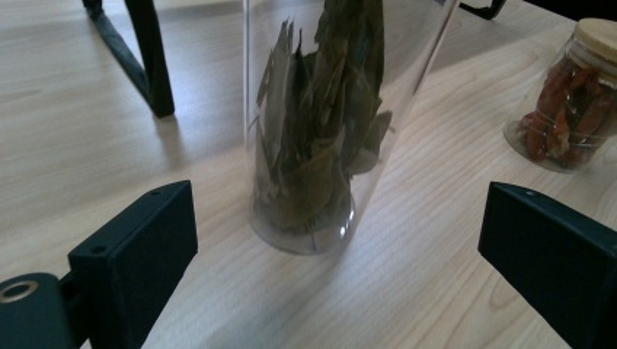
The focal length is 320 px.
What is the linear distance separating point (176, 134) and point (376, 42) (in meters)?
0.16

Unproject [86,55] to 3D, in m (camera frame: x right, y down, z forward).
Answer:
(-0.179, -0.095, 0.253)

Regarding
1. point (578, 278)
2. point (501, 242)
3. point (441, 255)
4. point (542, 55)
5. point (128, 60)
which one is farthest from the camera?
point (542, 55)

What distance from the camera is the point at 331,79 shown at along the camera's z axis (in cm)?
10.2

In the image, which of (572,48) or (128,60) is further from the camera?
(128,60)

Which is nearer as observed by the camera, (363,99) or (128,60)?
(363,99)

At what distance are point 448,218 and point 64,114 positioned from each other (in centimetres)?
25.5

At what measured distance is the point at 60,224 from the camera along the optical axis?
0.15 m

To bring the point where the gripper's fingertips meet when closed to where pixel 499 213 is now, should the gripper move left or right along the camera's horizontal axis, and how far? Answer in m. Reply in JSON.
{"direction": "right", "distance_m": 0.044}

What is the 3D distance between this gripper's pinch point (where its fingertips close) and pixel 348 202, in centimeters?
3.4

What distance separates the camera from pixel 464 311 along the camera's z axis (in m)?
0.15

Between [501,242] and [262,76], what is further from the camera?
[262,76]

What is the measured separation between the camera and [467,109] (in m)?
0.27

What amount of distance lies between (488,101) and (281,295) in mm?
259

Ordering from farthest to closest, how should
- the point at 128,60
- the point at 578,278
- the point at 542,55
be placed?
the point at 542,55
the point at 128,60
the point at 578,278

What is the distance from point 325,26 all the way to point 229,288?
0.12m

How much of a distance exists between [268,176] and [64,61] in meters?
0.22

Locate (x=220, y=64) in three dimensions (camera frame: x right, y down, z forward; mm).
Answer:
(-74, -93, 268)

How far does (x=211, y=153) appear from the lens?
0.20 meters

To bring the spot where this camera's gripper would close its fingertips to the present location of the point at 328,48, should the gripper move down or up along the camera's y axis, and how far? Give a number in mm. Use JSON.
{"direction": "up", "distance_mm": 45}

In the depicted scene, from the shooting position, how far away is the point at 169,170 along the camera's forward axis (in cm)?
18.6

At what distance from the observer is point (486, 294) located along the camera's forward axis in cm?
16.0

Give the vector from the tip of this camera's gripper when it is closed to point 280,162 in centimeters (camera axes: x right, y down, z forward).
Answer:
(-2.2, -1.1, 1.7)

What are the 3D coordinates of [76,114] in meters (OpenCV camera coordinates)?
(-0.153, -0.040, 0.207)

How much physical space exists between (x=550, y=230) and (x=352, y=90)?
0.217ft

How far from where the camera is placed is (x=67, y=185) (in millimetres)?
170

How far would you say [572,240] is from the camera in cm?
6.8
